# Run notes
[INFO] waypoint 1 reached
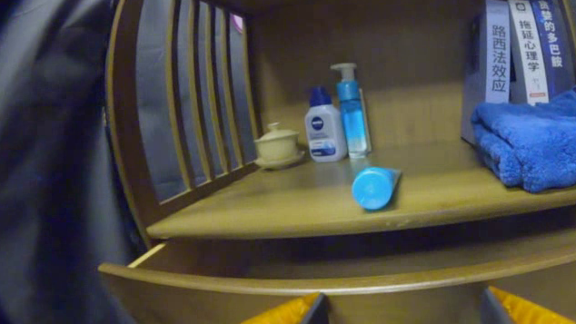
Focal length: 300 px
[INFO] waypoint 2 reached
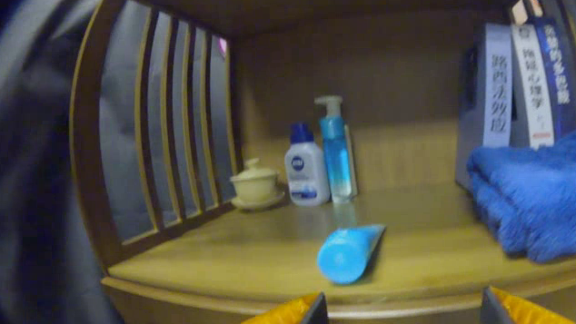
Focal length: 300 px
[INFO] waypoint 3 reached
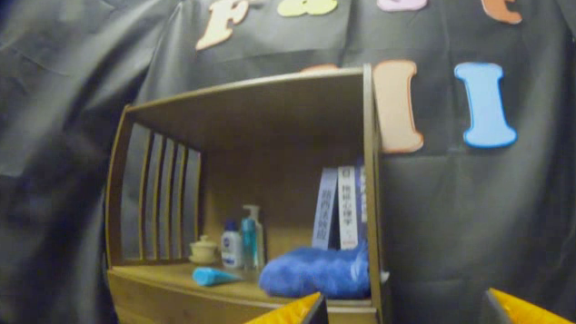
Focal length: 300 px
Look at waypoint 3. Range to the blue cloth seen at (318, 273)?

About 35.7 centimetres.

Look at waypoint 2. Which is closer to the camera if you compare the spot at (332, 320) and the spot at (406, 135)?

The spot at (332, 320).

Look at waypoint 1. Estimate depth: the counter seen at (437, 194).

About 22.2 centimetres.

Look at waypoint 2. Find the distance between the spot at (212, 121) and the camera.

About 55.2 centimetres.

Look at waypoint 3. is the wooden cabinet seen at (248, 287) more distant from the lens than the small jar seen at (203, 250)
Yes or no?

No.

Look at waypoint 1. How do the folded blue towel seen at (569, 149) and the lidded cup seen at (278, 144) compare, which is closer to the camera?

The folded blue towel.

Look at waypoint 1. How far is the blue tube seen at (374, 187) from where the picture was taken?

About 21.6 centimetres.

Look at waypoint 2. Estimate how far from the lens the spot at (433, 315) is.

About 13.0 centimetres.

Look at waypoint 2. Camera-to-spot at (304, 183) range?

About 45.3 centimetres.

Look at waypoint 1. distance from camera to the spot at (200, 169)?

About 45.4 centimetres.

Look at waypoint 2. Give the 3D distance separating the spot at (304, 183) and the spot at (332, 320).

About 31.0 centimetres.

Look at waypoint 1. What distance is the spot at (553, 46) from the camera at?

About 24.9 centimetres.

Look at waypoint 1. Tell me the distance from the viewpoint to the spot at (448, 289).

About 11.7 centimetres.

